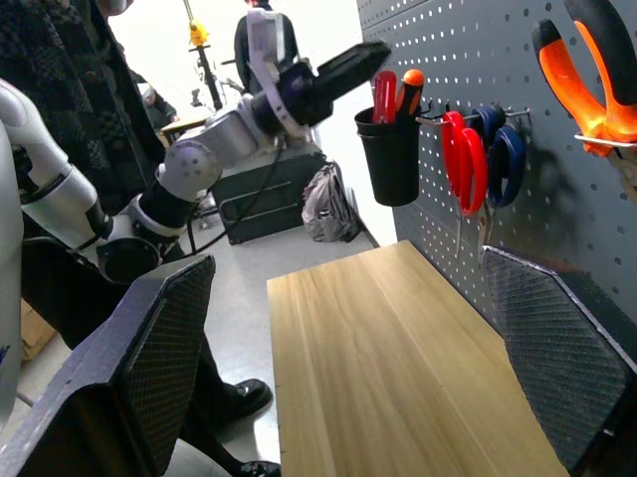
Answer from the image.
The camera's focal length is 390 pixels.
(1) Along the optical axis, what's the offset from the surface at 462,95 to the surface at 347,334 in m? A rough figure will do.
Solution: 0.15 m
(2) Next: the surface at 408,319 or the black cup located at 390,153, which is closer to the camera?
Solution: The black cup located at 390,153
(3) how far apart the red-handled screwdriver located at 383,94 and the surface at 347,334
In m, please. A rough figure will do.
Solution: 0.32 m
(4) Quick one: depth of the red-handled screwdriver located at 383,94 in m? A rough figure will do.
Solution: 0.42 m
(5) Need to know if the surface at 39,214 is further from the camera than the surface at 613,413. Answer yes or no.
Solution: Yes
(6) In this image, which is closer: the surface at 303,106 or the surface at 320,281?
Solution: The surface at 303,106
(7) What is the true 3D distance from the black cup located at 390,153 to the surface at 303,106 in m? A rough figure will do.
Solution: 0.12 m
